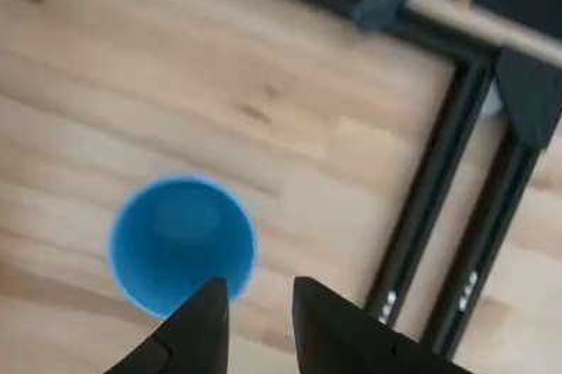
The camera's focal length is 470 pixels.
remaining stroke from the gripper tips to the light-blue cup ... 15.6 centimeters
